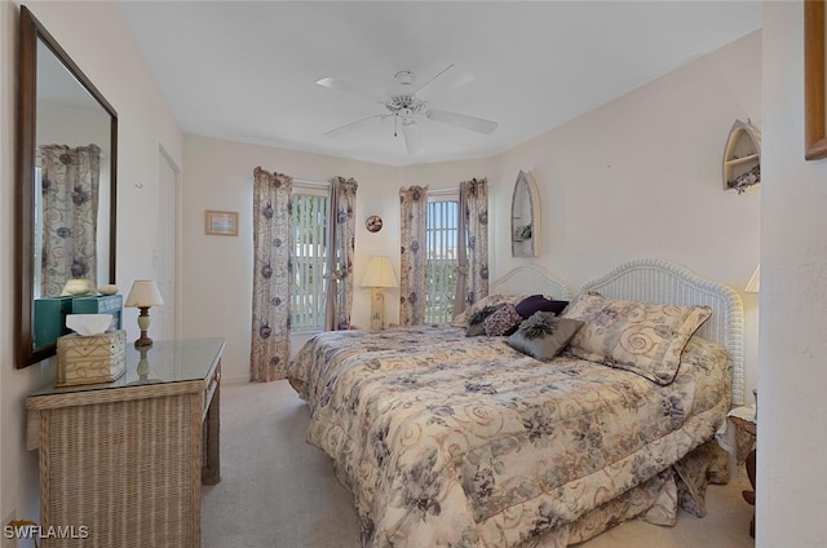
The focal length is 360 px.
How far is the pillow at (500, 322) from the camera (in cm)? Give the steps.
Opposite edges: (485, 335), (516, 311)
Physical size ≈ 31.5 cm
Size in pixels = √((516 - 485)² + (335 - 311)²) = 39 px
Distance = focal length · physical size / size in pixels = 360 · 31.5 / 39 = 290.8 cm
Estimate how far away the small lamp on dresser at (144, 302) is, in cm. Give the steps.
Opposite edges: (153, 280), (135, 345)
Physical size ≈ 35.5 cm
Size in pixels = √((153 - 135)² + (345 - 280)²) = 67 px
Distance = focal length · physical size / size in pixels = 360 · 35.5 / 67 = 190.7 cm
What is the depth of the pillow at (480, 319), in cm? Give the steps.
Opposite edges: (466, 337), (505, 304)
Physical size ≈ 44.1 cm
Size in pixels = √((505 - 466)² + (337 - 304)²) = 51 px
Distance = focal length · physical size / size in pixels = 360 · 44.1 / 51 = 311.3 cm
